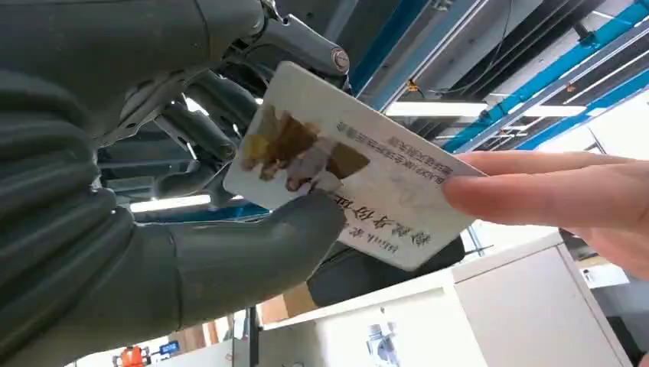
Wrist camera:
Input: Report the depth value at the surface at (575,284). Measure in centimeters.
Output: 38.2 cm
